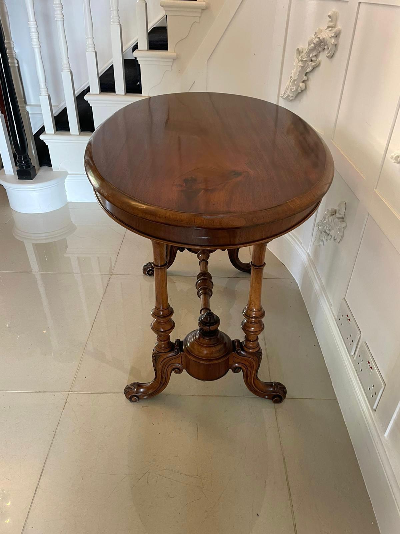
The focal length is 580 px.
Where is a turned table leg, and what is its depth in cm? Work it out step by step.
Position in the image: (162, 332)
Opposite edges: (154, 395), (165, 246)
Span in pixels = √((165 - 154)² + (395 - 246)²) = 149 px
Actual span ≈ 36.4 cm
Distance = focal length × actual span / span in pixels = 580 × 36.4 / 149 = 141.7 cm
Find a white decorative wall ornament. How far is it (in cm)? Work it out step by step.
Position in the image: (311, 56)
Opposite edges: (284, 97), (337, 12)
Span in pixels = √((337 - 284)² + (97 - 12)²) = 100 px
Actual span ≈ 27.4 cm
Distance = focal length × actual span / span in pixels = 580 × 27.4 / 100 = 158.9 cm
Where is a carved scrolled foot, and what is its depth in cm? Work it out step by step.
Position in the image: (159, 375)
Opposite edges: (130, 402), (180, 352)
Span in pixels = √((180 - 130)² + (402 - 352)²) = 71 px
Actual span ≈ 17.6 cm
Distance = focal length × actual span / span in pixels = 580 × 17.6 / 71 = 143.8 cm
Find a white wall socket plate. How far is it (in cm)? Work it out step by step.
Position in the image: (369, 375)
Opposite edges: (360, 343), (376, 408)
Span in pixels = √((376 - 360)² + (408 - 343)²) = 67 px
Actual span ≈ 15.6 cm
Distance = focal length × actual span / span in pixels = 580 × 15.6 / 67 = 135.0 cm
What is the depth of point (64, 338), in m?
1.70
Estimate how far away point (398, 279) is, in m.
1.23
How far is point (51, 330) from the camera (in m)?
1.72
